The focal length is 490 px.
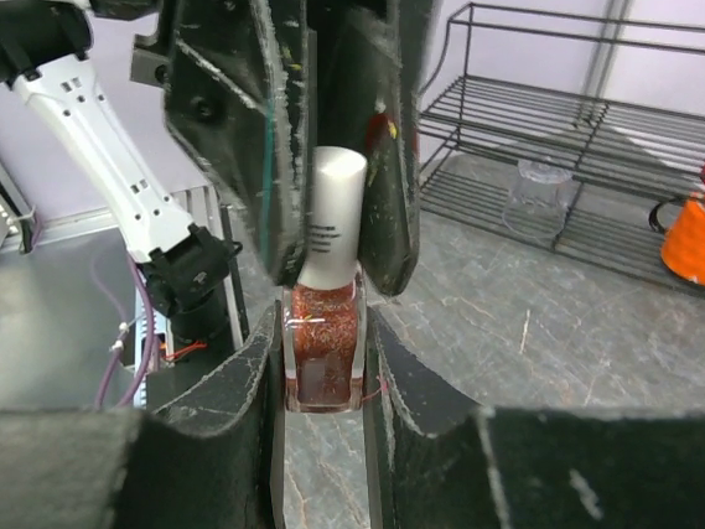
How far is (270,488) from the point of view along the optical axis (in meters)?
0.103

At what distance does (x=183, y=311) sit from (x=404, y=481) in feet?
1.548

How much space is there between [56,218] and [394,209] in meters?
0.811

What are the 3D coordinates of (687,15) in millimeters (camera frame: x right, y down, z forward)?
(495, -369, 720)

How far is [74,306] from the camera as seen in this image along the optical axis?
0.634m

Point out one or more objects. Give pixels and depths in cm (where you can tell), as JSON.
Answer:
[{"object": "glittery red polish bottle", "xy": [322, 351], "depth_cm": 11.2}, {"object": "wire rack", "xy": [585, 115]}]

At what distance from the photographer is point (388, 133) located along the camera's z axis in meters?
0.107

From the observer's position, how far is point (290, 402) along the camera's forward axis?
4.74 inches

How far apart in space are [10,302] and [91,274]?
108 mm

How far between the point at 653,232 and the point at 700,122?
0.730 feet

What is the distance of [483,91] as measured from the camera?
0.847 metres

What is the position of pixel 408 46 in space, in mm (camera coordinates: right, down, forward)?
(13, -51, 112)

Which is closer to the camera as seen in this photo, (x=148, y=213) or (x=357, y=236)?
(x=357, y=236)

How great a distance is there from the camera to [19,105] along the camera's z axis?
0.635 meters

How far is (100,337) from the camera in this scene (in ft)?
1.947

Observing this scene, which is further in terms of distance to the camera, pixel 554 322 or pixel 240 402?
pixel 554 322

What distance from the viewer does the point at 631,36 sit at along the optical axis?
817 mm
